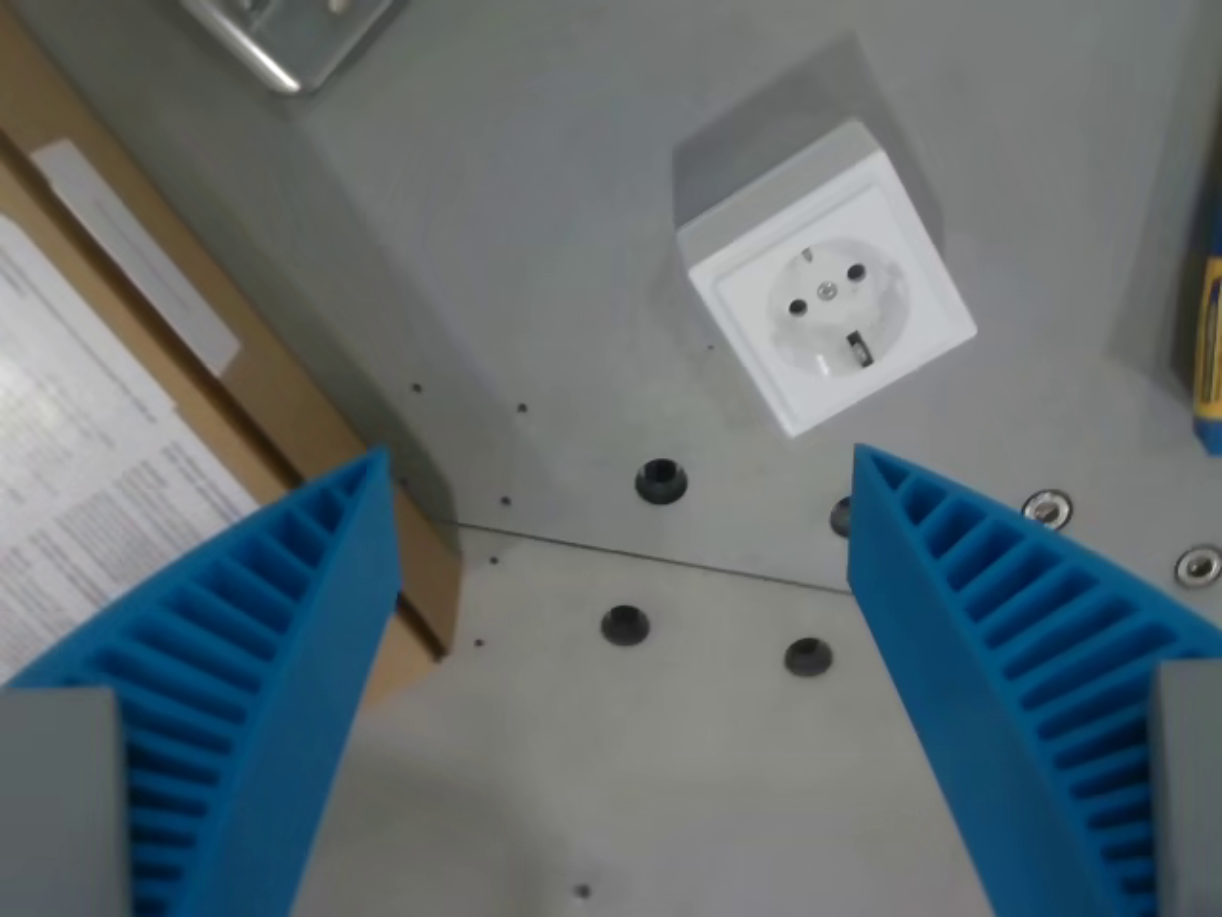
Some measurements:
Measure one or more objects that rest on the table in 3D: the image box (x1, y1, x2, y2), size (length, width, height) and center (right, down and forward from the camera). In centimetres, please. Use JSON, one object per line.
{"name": "white power socket", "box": [680, 122, 976, 437], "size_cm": [6.3, 6.1, 4.8], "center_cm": [6.2, -5.5, 34.5]}

